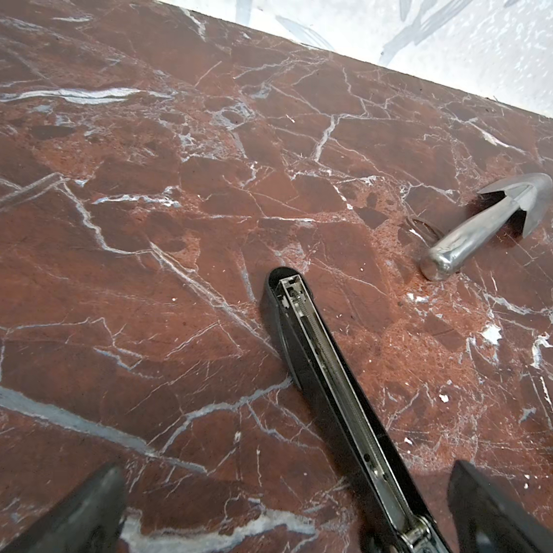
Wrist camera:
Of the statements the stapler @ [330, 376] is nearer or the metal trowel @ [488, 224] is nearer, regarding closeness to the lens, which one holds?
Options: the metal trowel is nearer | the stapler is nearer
the stapler is nearer
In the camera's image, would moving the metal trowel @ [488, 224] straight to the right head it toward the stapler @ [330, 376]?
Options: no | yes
no
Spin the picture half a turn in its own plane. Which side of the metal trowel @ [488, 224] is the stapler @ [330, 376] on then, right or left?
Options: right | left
right
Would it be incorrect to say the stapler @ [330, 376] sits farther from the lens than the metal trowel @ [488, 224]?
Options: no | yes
yes
